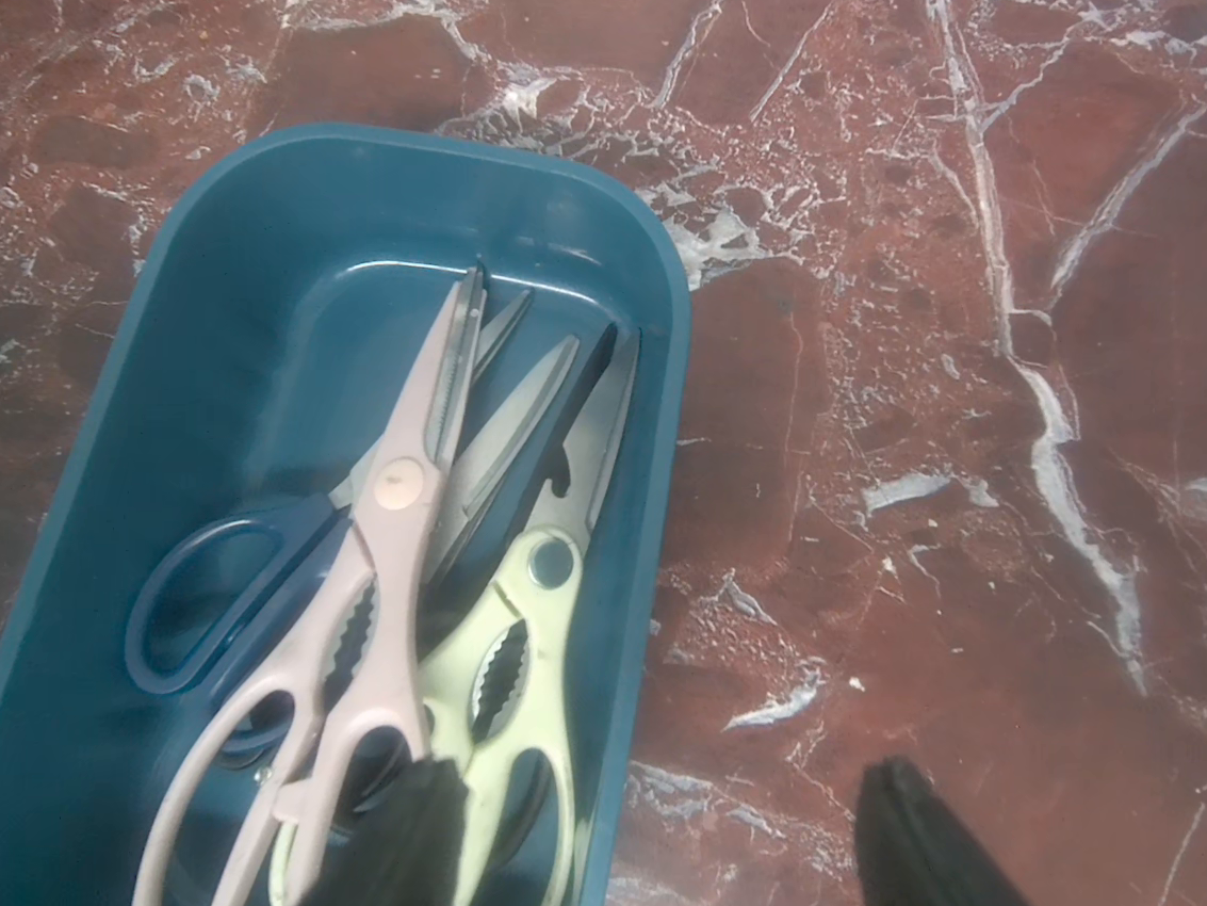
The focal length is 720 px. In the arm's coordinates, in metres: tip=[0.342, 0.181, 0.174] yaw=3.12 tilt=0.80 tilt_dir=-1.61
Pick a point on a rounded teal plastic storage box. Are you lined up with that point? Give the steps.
Rounded teal plastic storage box: at (314, 246)
Spot straight below the gripper: (651, 713)
Gap right in the image ≈ -0.126 m
Gap up in the image ≈ 0.150 m
Image right, in the arm's axes = (cos(yaw), sin(yaw)) = (cos(3.12), sin(3.12)) = (-1.000, 0.022)
Image up, in the arm's axes = (-sin(yaw), cos(yaw)) = (-0.022, -1.000)
Move = gap right × image right + gap up × image up = -0.126 × (-1.000, 0.022) + 0.150 × (-0.022, -1.000) = (0.123, -0.153) m
Target = tip + move = (0.342, 0.181) + (0.123, -0.153) = (0.465, 0.028) m
Length of the move = √(0.123² + (-0.153)²) = 0.196 m
Lined up (within 0.02 m)? 0.196 ≥ 0.02, so no
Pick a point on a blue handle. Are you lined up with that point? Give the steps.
Blue handle: at (300, 526)
Spot straight below the gripper: (651, 713)
Gap right in the image ≈ -0.115 m
Gap up in the image ≈ 0.055 m
Image right, in the arm's axes = (cos(yaw), sin(yaw)) = (cos(3.12), sin(3.12)) = (-1.000, 0.022)
Image up, in the arm's axes = (-sin(yaw), cos(yaw)) = (-0.022, -1.000)
Move = gap right × image right + gap up × image up = -0.115 × (-1.000, 0.022) + 0.055 × (-0.022, -1.000) = (0.114, -0.058) m
Target = tip + move = (0.342, 0.181) + (0.114, -0.058) = (0.456, 0.123) m
Length of the move = √(0.114² + (-0.058)²) = 0.128 m
Lined up (within 0.02 m)? 0.128 ≥ 0.02, so no
